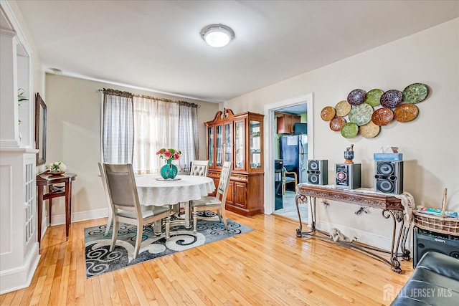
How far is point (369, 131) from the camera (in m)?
2.744
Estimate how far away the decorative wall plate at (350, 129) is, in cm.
292.0
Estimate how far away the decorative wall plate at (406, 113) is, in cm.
244.1
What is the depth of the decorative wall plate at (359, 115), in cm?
281.1
